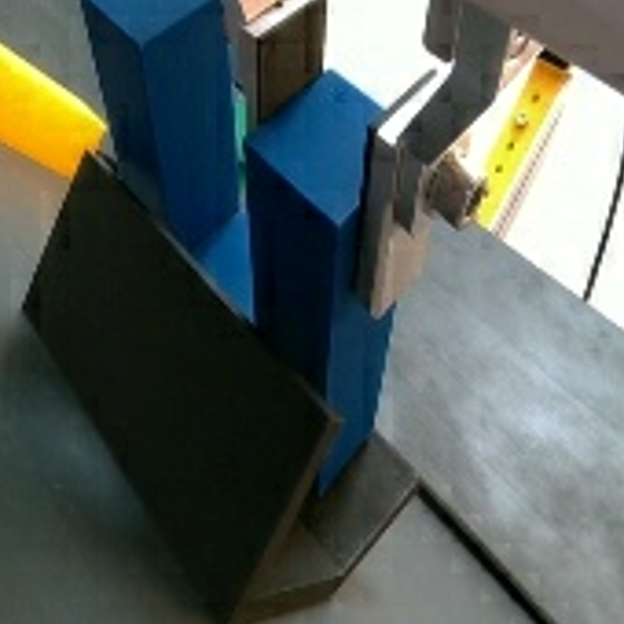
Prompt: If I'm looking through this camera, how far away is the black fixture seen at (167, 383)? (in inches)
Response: approximately 6.3 inches

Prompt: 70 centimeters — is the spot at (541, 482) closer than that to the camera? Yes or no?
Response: yes

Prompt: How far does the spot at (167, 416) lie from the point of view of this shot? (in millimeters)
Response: approximately 158 millimeters

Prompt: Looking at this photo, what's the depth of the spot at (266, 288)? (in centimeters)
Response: approximately 15.0 centimeters

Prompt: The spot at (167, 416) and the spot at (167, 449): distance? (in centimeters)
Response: approximately 0.7 centimeters

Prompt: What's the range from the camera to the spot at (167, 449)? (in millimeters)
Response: approximately 156 millimeters

